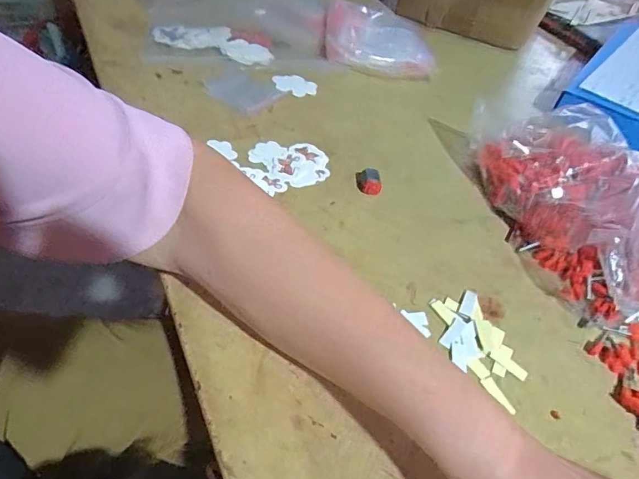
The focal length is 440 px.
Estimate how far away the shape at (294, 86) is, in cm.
60.2
